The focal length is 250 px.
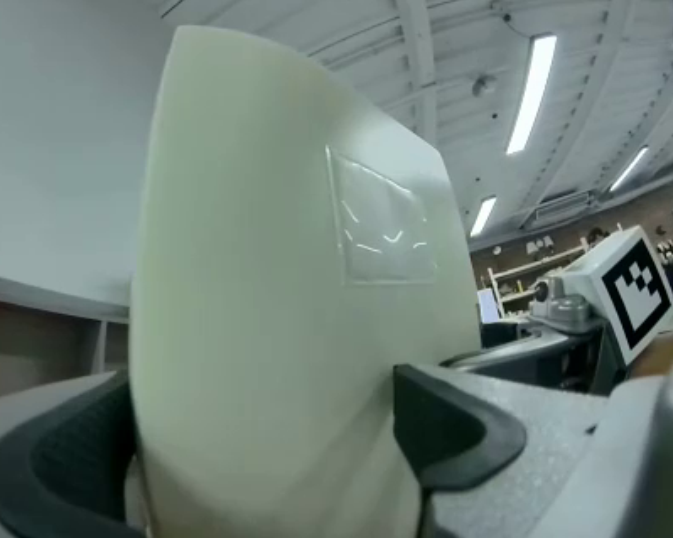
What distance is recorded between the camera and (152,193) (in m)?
0.076

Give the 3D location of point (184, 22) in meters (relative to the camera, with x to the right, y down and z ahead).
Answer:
(-0.769, -1.408, 0.888)

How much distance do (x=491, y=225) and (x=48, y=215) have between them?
19.320ft

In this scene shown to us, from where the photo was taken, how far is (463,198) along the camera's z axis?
3.810m

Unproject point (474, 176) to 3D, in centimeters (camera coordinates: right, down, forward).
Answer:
(190.7, -120.2, 326.2)

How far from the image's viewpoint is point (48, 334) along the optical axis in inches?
12.85

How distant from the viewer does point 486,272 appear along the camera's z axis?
487.9cm

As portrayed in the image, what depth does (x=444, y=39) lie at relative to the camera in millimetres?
1430

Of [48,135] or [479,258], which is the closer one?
[48,135]

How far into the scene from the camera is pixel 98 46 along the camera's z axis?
18.28 inches

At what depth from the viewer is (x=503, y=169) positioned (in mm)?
3218

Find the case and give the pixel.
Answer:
(282,329)

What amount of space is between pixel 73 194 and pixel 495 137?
3.537m

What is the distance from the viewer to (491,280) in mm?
4586

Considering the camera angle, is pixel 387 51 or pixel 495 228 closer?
pixel 387 51

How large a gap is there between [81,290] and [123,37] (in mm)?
1090

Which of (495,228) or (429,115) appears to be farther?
(495,228)

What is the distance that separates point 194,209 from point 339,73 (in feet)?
6.575
